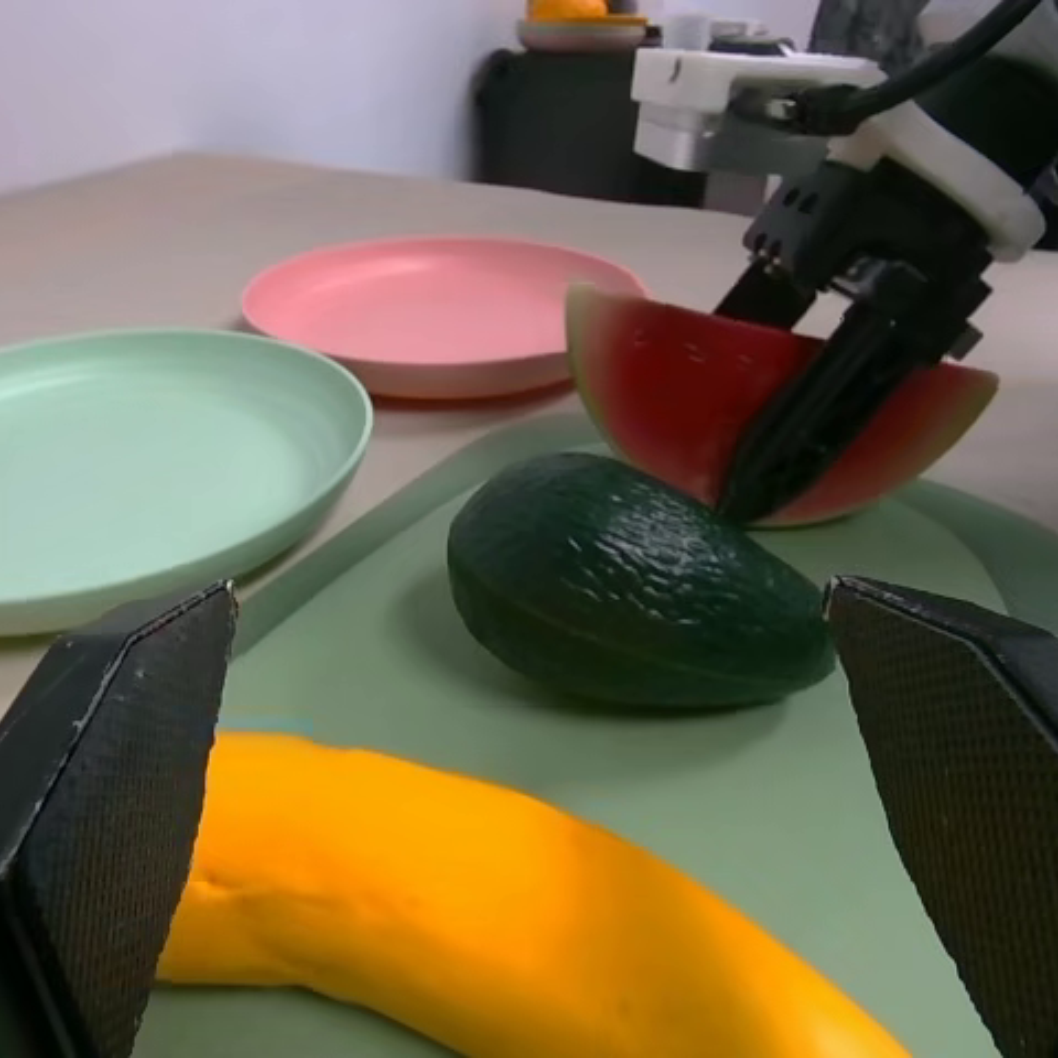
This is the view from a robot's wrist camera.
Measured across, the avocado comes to 5 centimetres.
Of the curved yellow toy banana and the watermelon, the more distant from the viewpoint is the watermelon.
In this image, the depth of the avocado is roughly 19 centimetres.
